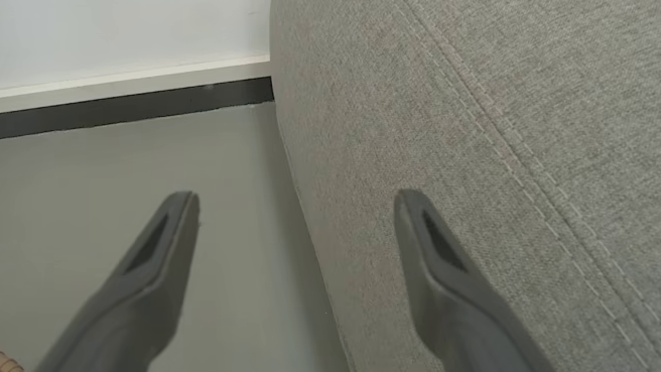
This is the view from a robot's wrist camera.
dist the spot at <104, 261> to the spot at <418, 13> (centimetres):
41
the spot at <640, 31> observed depth (centimetres):
17
farther target (the spot at <104, 261>, the spot at <418, 13>):
spot at <104, 261>
camera range to the spot at <51, 164> (centimetres):
57
depth reading for the spot at <140, 343> (centimetres):
8
closer to camera (the spot at <72, 369> vs the spot at <459, 10>):
spot at <72, 369>
true distance the spot at <640, 31> to the spot at <72, 369> (centimetres):
19
direct distance the spot at <51, 164>–the spot at <459, 10> (centimetres):
53
